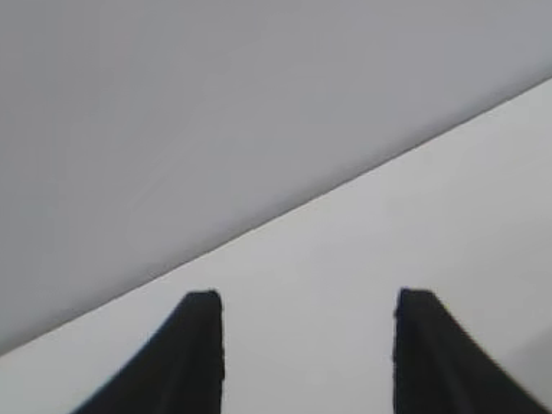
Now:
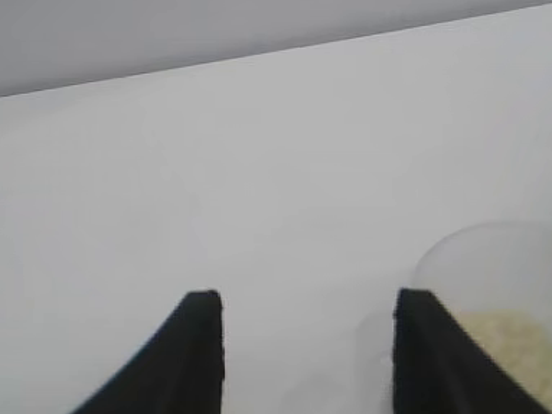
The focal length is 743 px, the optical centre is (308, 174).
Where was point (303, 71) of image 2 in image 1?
[129, 326]
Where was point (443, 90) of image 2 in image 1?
[281, 319]
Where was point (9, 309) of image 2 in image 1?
out of view
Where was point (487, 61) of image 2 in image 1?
[321, 264]
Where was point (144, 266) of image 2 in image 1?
out of view
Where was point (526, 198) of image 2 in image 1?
out of view
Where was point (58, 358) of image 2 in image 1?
out of view
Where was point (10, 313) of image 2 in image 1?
out of view
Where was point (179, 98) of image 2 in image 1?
out of view
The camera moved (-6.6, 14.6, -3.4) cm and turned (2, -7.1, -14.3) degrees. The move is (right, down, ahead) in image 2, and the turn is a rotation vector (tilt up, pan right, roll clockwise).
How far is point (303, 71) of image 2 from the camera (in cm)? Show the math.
Same point in image 1: (129, 326)
Lens distortion: small
Corrected for the turn = (129, 326) rotated by (-2, 7.1, 14.3) degrees = (188, 312)
Disparity in y = 312 − 71 = 241 px
Pixels from centre = 312 − 174 = 138 px
Depth = (focal length × move down − pixels from centre × move ahead) ÷ disparity = (743 × 14.6 − 138 × (-3.4)) ÷ 241 = (10847.8 − (-469.2)) ÷ 241 = 11317 ÷ 241 = 47.0 cm
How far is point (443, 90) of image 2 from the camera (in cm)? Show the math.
Same point in image 1: (281, 319)
Lens distortion: small
Corrected for the turn = (281, 319) rotated by (-2, 7.1, 14.3) degrees = (334, 346)
Disparity in y = 346 − 90 = 256 px
Pixels from centre = 346 − 174 = 172 px
Depth = (focal length × move down − pixels from centre × move ahead) ÷ disparity = (743 × 14.6 − 172 × (-3.4)) ÷ 256 = (10847.8 − (-584.8)) ÷ 256 = 11432.6 ÷ 256 = 44.7 cm
